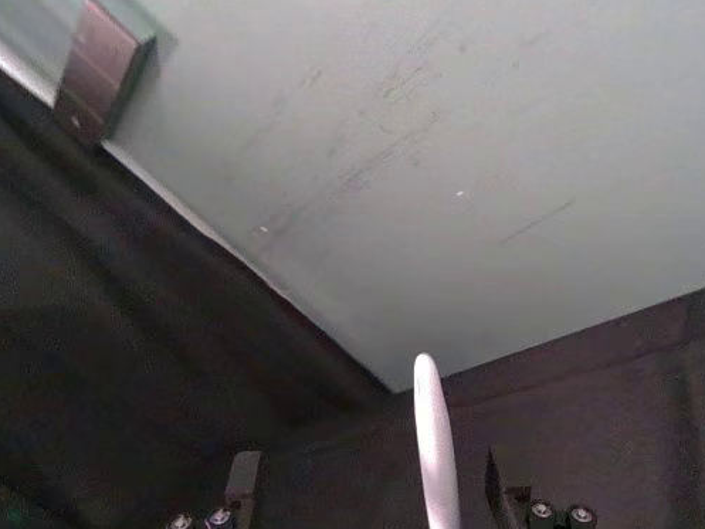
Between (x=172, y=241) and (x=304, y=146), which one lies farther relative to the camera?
(x=172, y=241)

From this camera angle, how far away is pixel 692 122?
58.6 cm

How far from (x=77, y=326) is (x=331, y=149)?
518mm

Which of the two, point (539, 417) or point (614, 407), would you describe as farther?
point (539, 417)

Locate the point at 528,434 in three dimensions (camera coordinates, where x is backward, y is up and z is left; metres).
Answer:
(-0.383, -0.116, -0.119)

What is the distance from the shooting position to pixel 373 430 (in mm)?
531

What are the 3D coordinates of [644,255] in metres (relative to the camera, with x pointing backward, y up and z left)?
(-0.708, 0.011, -0.367)

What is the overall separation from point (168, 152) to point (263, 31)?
0.995 ft

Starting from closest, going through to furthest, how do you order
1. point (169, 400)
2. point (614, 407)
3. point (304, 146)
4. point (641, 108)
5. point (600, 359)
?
point (614, 407) → point (600, 359) → point (641, 108) → point (304, 146) → point (169, 400)

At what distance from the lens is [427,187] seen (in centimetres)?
76.3

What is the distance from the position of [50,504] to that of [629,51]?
0.987 metres

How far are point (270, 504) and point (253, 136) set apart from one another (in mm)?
502

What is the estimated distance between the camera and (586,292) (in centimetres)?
77.7

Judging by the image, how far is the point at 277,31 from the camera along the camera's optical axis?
69.4cm

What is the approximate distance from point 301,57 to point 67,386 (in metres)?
0.638

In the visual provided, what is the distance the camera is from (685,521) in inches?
10.59

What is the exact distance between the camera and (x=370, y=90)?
0.699m

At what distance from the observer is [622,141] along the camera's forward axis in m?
0.624

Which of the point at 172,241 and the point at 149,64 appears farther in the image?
the point at 172,241

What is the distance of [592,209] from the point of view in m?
0.692

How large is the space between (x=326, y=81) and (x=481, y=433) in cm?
48.5

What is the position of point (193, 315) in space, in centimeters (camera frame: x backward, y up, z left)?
(-98.2, -9.0, 28.2)

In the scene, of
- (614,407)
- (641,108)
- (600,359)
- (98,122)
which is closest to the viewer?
(614,407)
